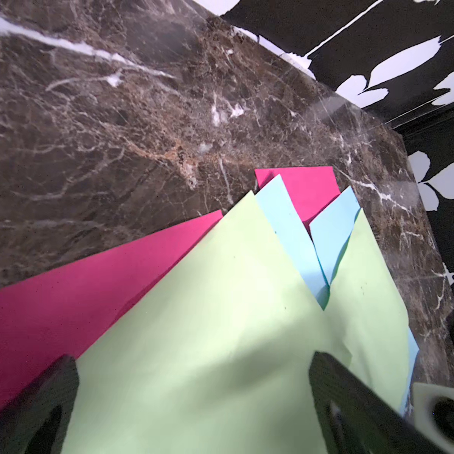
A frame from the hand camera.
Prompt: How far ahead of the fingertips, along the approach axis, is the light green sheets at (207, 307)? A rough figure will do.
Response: ~0.04 m

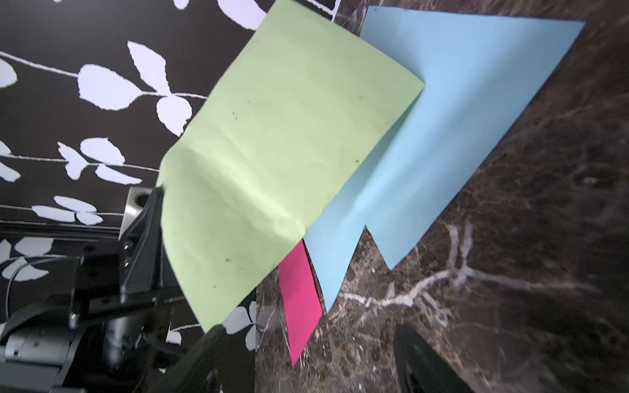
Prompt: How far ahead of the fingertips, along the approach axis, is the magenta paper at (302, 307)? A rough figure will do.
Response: ~0.17 m

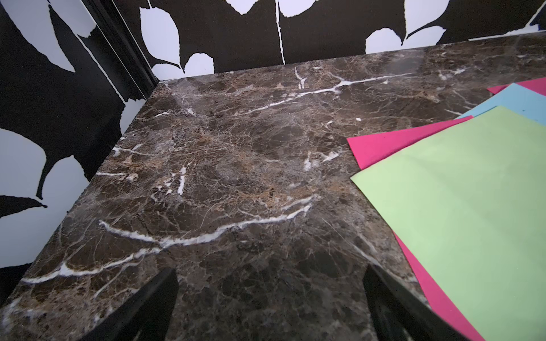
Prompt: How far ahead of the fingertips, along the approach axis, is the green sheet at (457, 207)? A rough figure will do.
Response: ~0.07 m

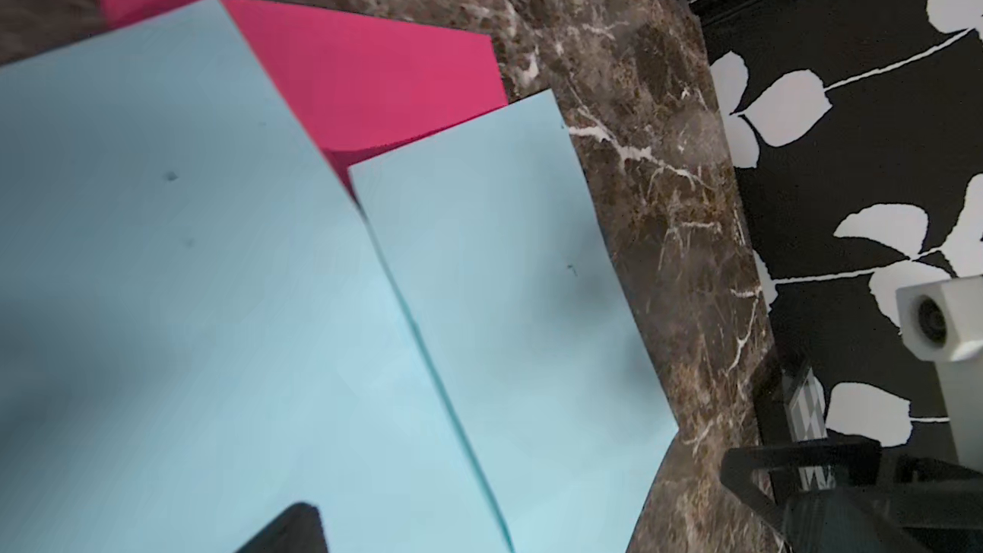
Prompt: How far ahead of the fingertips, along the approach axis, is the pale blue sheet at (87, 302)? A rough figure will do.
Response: ~0.03 m

